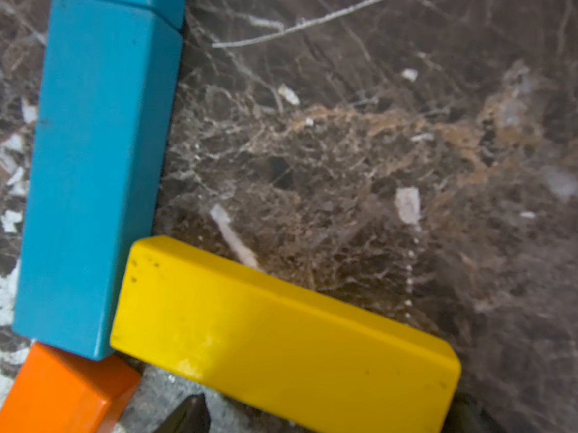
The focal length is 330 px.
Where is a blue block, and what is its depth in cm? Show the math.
Position in the image: (114, 47)
Edge pixels: (71, 351), (119, 5)
Size in pixels = √((119 − 71)² + (351 − 5)²) = 349 px
Real size ≈ 8.8 cm
Distance = focal length × real size ÷ size in pixels = 330 × 8.8 ÷ 349 = 8.3 cm
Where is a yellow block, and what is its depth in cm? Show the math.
Position in the image: (327, 365)
Edge pixels: (122, 288), (446, 412)
Size in pixels = √((446 − 122)² + (412 − 288)²) = 347 px
Real size ≈ 8.9 cm
Distance = focal length × real size ÷ size in pixels = 330 × 8.9 ÷ 347 = 8.5 cm
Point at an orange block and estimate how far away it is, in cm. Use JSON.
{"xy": [68, 398], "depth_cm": 9.6}
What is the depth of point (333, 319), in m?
0.084
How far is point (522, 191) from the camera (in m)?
0.090
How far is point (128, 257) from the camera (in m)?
0.093
